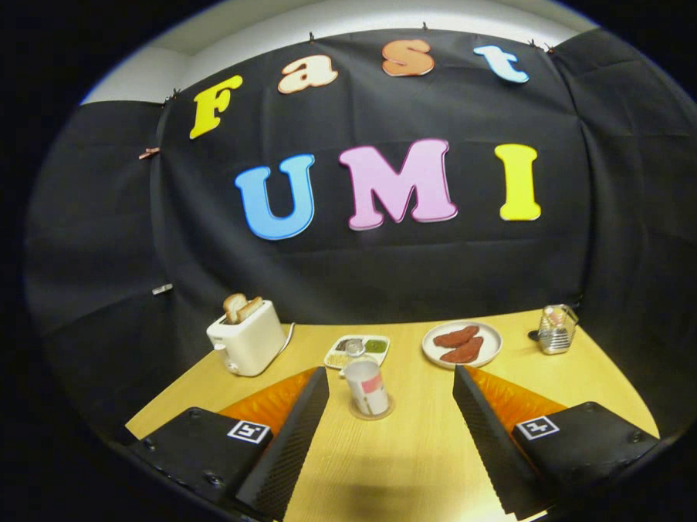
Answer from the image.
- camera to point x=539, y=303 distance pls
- about 72.0 cm
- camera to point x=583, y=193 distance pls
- about 58.7 cm
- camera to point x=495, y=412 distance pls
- about 7.5 cm
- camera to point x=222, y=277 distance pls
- about 98.3 cm
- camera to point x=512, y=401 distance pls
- about 7.9 cm
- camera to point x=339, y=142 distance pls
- about 75.8 cm
